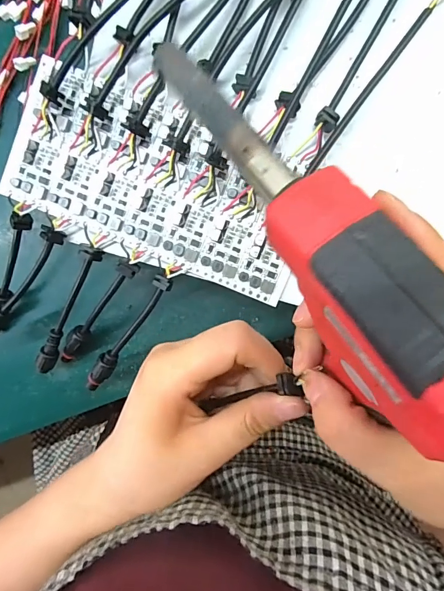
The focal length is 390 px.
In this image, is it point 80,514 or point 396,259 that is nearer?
point 396,259

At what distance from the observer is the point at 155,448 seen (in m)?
0.18

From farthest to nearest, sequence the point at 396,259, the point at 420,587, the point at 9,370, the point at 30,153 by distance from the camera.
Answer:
the point at 9,370
the point at 30,153
the point at 420,587
the point at 396,259

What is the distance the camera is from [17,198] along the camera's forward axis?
22.9 cm

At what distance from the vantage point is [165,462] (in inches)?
6.96

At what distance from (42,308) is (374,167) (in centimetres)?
23.8

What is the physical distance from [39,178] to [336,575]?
0.24m

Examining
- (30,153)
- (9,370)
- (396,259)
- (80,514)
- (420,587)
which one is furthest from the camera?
(9,370)

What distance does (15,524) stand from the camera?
22.5cm

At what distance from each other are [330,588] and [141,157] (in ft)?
0.72

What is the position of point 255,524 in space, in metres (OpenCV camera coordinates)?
(0.016, 0.109, 0.187)

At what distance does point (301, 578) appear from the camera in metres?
0.15

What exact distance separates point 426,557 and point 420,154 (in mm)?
204

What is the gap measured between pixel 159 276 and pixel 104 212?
4.9 cm

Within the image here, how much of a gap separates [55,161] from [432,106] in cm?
21.4

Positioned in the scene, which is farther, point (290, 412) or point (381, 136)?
point (381, 136)

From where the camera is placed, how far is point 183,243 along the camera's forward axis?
227 millimetres

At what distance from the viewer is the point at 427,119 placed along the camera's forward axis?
0.21 meters

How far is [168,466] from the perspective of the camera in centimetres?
17.7

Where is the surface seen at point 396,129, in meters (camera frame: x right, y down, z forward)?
(0.096, -0.092, 0.216)

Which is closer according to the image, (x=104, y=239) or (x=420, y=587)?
(x=420, y=587)

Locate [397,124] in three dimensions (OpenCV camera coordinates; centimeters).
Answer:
(9.7, -9.4, 21.5)

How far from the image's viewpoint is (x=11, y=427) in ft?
0.94
